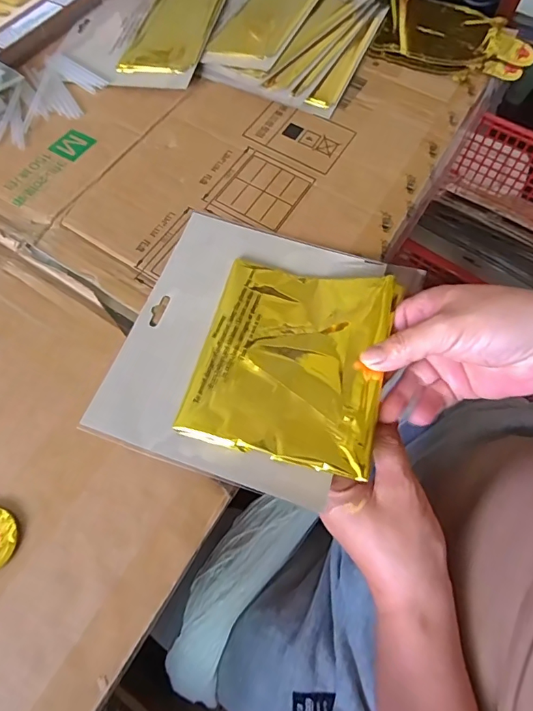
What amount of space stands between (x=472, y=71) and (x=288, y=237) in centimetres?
30.6

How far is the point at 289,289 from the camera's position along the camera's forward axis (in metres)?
0.346

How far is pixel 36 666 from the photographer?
0.838 feet

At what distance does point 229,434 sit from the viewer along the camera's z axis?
29.8cm

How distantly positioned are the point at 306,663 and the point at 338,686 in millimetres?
27

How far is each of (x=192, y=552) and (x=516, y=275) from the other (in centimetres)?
57.8

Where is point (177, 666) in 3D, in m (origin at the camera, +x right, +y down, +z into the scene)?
(-0.082, 0.276, 0.438)

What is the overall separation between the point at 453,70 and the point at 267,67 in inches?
8.16

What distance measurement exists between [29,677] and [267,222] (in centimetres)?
33.5

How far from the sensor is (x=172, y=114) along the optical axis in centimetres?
42.0

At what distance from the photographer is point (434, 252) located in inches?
27.12

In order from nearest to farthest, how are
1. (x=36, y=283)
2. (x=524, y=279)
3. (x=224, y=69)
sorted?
(x=36, y=283) < (x=224, y=69) < (x=524, y=279)

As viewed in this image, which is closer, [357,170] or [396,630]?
[396,630]

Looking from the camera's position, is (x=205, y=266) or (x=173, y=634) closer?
(x=205, y=266)

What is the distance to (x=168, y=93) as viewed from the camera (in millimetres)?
423

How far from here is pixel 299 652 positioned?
377 millimetres

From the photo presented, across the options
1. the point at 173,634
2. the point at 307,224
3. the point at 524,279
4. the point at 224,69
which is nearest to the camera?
the point at 307,224

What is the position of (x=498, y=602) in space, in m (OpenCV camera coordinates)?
(0.128, 0.135, 0.277)

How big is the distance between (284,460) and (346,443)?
3.9 cm

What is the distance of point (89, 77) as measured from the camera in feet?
1.417

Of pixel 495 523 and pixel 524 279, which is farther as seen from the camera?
pixel 524 279

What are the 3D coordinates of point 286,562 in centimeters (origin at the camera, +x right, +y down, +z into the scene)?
(1.6, 18.2, 43.2)

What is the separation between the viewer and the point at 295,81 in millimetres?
427
